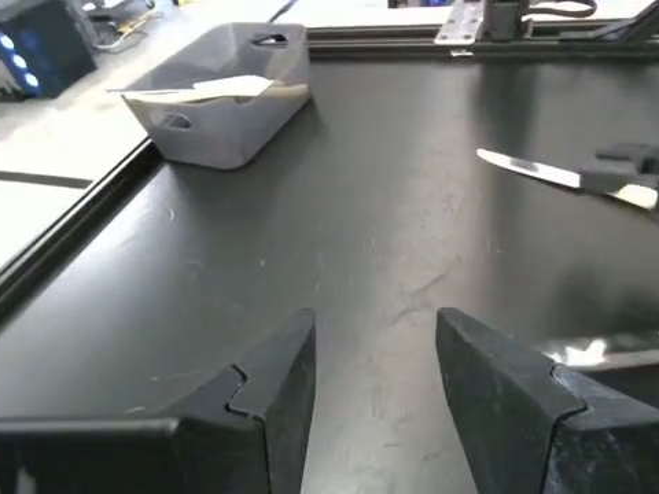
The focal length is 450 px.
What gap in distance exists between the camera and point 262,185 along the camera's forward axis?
0.454 meters

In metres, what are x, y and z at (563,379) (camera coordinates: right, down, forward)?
(0.036, 0.021, 0.068)

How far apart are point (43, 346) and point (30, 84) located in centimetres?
328.4

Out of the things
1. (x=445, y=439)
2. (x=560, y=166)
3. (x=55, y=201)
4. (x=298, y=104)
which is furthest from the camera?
(x=55, y=201)

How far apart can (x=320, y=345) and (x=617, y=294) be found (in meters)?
0.204

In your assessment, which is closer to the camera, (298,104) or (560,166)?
(560,166)

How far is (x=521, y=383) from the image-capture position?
0.220 ft

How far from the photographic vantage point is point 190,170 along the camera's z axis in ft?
1.629

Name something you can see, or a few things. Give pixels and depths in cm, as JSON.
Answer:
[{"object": "shiny blade", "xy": [527, 168], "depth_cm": 39.9}]

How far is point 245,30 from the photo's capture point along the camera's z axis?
1.913ft

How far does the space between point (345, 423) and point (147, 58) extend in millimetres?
3469

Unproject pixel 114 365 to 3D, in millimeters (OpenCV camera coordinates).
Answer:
(-160, 88, 331)

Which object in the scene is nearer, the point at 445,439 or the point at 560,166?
the point at 445,439

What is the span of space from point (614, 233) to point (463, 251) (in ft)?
0.370

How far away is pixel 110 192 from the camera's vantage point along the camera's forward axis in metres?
0.478

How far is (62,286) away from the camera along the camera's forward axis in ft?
1.321

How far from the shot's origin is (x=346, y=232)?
1.258ft

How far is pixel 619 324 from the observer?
279 mm
